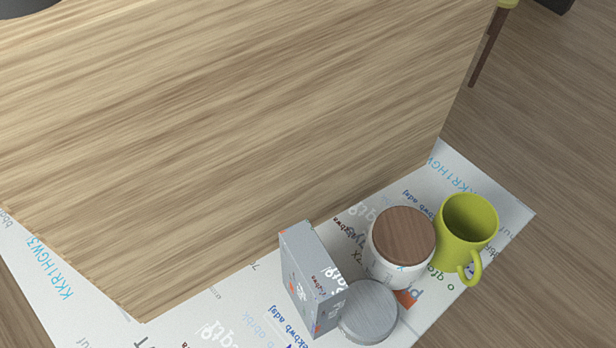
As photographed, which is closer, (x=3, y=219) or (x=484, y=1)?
(x=484, y=1)

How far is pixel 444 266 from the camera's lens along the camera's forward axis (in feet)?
2.15

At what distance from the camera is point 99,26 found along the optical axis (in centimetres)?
26.5

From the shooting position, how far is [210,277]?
62.9cm

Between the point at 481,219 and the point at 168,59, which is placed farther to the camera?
the point at 481,219

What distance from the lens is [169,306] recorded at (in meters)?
0.63

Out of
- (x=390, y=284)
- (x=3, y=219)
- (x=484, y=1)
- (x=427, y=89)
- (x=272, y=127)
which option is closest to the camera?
(x=272, y=127)

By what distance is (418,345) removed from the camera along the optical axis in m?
1.49

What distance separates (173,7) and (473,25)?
0.35m

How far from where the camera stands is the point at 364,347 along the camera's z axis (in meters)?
0.62

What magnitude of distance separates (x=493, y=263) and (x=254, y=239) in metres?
1.28

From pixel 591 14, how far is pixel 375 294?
95.30 inches

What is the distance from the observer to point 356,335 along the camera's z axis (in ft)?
1.94

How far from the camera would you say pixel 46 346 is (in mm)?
1463

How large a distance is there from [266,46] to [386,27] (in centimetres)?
12.7

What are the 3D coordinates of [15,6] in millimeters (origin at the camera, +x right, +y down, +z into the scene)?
(-163, -94, 256)

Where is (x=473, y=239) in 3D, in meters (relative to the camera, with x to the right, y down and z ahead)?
(0.245, 0.098, 0.680)

